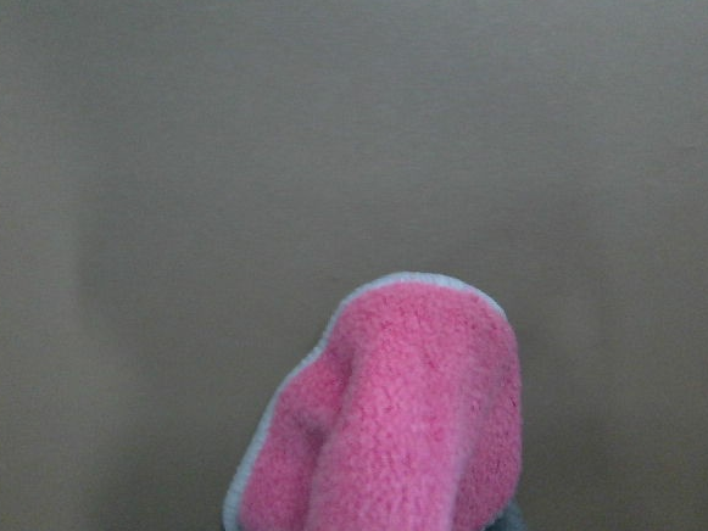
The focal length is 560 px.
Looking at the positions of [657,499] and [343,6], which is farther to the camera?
[657,499]

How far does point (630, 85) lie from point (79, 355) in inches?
8.19

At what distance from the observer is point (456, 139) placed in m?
0.19

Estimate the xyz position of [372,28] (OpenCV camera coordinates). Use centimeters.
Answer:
(0.6, -7.8, 18.3)

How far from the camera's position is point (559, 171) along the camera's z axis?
18.9 centimetres

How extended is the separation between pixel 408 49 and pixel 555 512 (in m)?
0.17

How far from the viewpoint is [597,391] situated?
0.20 m

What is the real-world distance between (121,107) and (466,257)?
0.13 meters

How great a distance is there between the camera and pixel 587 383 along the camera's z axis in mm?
197

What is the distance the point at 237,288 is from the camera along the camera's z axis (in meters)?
0.19

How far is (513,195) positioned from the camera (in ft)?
0.62

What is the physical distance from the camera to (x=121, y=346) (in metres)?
0.20

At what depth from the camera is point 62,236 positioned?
19.1 cm

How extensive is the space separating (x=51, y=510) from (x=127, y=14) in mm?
175

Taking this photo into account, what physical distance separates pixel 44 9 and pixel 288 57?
81mm

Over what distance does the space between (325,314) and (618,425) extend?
0.11 m

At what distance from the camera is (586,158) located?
188 mm

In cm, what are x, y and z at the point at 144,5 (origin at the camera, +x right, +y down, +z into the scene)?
(-6.8, -8.5, 18.2)

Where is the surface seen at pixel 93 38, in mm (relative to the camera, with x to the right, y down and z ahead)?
(-85, -75, 183)
